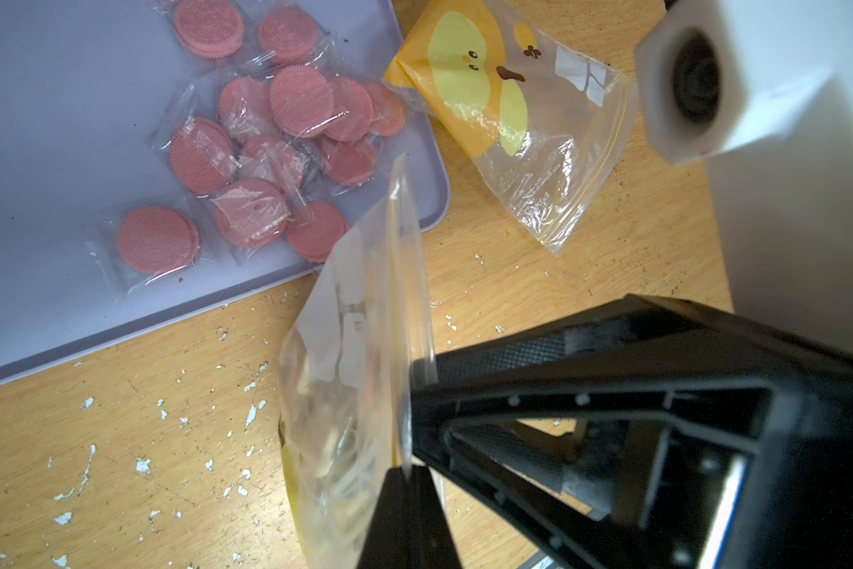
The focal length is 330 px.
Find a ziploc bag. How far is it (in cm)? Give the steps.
Position in the image: (535, 108)
Edge pixels: (403, 44), (607, 176)
Span in the image = √((607 − 403)² + (176 − 44)²) = 243 px
Physical span ≈ 19.8 cm
Depth = focal length × physical span ÷ span in the image = 330 × 19.8 ÷ 243 = 26.9 cm
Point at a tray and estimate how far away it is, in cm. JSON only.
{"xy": [49, 82], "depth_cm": 20.9}
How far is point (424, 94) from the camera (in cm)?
22.8
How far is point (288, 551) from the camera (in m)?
0.255
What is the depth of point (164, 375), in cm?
23.1
